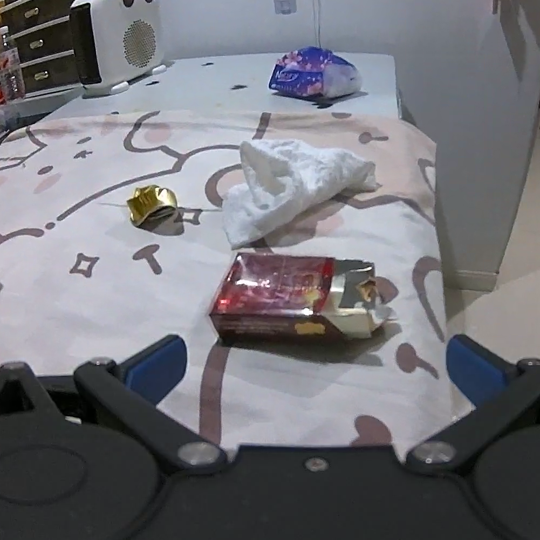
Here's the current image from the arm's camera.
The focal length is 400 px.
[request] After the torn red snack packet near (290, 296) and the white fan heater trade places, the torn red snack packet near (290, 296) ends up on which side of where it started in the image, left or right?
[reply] left
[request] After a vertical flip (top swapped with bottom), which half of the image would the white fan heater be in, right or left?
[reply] left
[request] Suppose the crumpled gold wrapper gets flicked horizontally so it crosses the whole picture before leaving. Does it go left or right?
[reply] right
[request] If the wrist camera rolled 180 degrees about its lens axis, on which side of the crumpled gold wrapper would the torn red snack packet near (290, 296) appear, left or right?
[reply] left
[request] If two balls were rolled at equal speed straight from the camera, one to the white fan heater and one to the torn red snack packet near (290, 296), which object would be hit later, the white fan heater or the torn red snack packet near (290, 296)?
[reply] the white fan heater
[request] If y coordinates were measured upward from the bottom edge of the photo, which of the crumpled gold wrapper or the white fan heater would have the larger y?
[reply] the white fan heater
